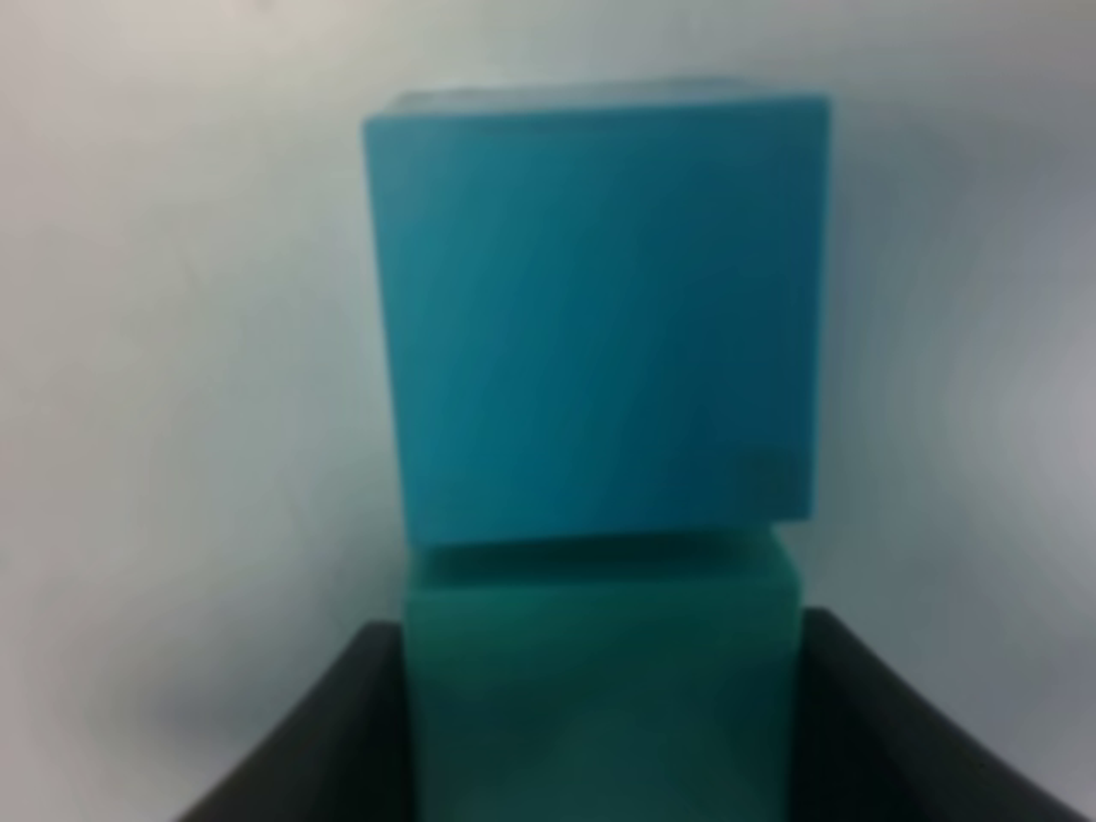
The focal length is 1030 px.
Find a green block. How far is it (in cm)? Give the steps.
Location: (600, 687)
Edges: (406, 677), (793, 677)
Size in pixels = 793 - 406 = 387 px
Physical size ≈ 4.2 cm
Distance = focal length × physical size / size in pixels = 1030 × 4.2 / 387 = 11.2 cm
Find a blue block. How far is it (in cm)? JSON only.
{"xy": [600, 315], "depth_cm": 9.8}
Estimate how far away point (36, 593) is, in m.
0.137
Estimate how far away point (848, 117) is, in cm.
12.5
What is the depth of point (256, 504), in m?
0.136
